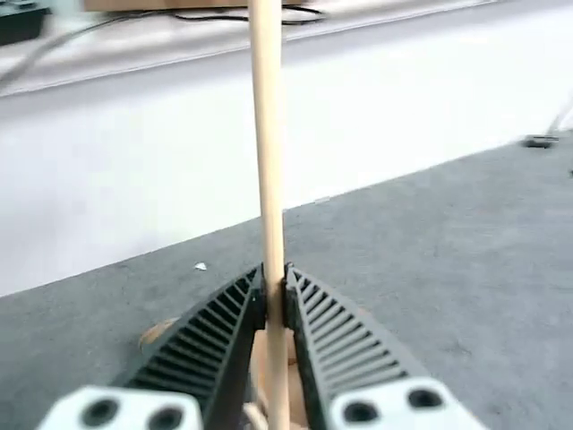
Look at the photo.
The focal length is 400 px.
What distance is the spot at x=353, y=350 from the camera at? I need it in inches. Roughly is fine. 4
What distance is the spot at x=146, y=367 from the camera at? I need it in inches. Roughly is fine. 3
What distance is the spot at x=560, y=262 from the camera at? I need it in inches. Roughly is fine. 19
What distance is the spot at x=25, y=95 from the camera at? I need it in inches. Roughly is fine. 13
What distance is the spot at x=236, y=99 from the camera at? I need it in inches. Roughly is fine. 16
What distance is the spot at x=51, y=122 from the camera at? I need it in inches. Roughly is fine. 14
